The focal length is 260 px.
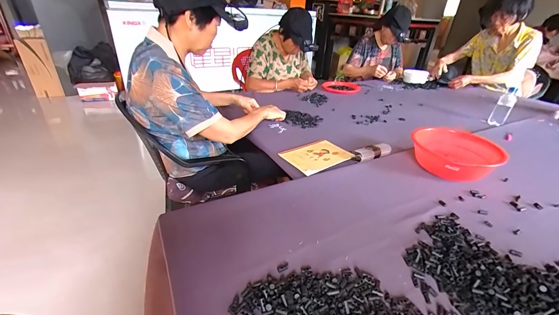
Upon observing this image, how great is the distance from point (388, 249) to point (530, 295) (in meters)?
0.22

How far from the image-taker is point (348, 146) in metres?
1.09

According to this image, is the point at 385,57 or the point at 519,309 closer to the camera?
the point at 519,309

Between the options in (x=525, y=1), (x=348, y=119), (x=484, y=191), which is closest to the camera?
(x=484, y=191)

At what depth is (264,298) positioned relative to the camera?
0.41 metres

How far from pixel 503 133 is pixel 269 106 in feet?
3.44

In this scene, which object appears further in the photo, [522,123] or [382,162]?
[522,123]

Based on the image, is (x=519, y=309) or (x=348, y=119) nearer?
(x=519, y=309)

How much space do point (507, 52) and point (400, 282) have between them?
2.26m

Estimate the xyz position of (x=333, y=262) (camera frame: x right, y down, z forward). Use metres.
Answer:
(0.100, 0.195, 0.491)

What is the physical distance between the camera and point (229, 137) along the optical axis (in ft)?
2.83

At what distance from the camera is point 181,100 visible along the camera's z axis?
2.422 ft

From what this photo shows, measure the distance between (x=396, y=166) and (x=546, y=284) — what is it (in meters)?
0.42

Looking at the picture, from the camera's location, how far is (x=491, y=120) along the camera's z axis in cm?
131.0

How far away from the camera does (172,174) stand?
0.93 m

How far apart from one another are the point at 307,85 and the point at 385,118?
1.646 feet

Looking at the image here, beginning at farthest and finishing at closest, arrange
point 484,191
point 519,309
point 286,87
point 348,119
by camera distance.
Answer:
point 286,87 → point 348,119 → point 484,191 → point 519,309

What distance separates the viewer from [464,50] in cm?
211.7

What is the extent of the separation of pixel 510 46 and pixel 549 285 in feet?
6.98

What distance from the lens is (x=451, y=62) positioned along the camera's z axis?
2197 millimetres

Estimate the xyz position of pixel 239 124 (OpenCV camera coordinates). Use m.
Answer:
(-0.136, -0.113, 0.895)

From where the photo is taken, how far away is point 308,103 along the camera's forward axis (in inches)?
56.86

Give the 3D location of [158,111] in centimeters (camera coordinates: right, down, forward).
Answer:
(-35.4, -13.4, 77.0)
